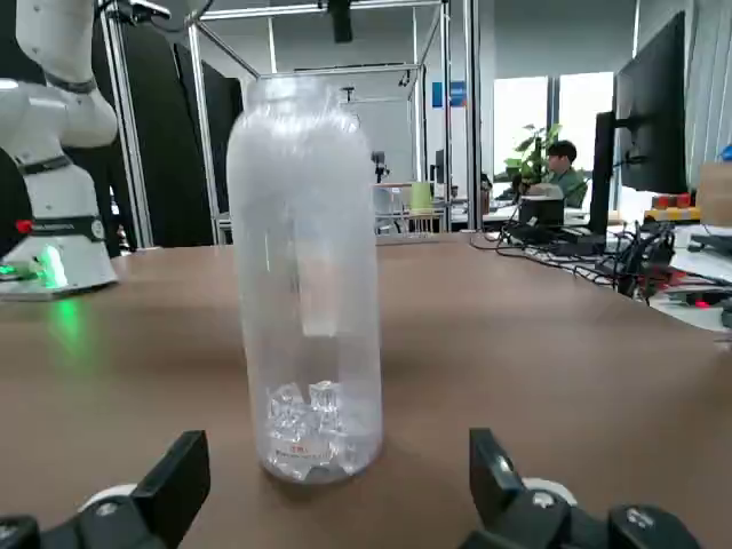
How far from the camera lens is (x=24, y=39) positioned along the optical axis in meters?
0.80

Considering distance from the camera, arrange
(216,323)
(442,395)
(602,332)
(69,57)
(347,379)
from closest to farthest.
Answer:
(347,379)
(442,395)
(602,332)
(216,323)
(69,57)

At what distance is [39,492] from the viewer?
285 millimetres

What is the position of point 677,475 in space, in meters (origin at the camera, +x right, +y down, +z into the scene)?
(0.189, 0.121, 0.267)

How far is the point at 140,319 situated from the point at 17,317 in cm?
23.6

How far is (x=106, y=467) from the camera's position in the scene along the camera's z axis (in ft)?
1.01

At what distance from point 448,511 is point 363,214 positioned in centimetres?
17.6

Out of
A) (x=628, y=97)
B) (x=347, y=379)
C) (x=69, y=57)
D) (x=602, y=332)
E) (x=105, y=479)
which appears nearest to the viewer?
(x=347, y=379)

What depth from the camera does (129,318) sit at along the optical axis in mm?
690

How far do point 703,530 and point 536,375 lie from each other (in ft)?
0.62

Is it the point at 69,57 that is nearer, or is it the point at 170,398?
the point at 170,398

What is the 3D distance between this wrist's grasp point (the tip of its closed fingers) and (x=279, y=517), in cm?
13.3

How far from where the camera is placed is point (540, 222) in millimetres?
1183

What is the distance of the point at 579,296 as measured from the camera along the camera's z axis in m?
0.67

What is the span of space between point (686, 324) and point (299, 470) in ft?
1.63

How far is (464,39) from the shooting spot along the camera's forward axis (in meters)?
1.43

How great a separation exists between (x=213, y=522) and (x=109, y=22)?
1.58m

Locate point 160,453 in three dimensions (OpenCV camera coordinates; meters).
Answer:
(-0.150, 0.129, 0.320)

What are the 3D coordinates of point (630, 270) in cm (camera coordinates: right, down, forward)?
(41.7, -1.0, 69.7)

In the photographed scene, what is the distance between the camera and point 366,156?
10.26 inches

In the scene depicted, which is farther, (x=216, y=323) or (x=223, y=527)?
(x=216, y=323)

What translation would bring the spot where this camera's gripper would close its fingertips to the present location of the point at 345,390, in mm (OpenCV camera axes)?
(-5, 15, 115)

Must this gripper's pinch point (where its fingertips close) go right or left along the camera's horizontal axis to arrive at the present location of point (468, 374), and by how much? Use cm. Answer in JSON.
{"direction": "right", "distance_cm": 10.5}

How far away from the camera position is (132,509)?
0.10m

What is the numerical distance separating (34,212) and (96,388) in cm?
59.2

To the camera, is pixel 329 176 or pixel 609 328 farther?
pixel 609 328

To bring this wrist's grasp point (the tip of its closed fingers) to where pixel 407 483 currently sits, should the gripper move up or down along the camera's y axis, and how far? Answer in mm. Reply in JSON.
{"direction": "down", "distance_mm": 74}
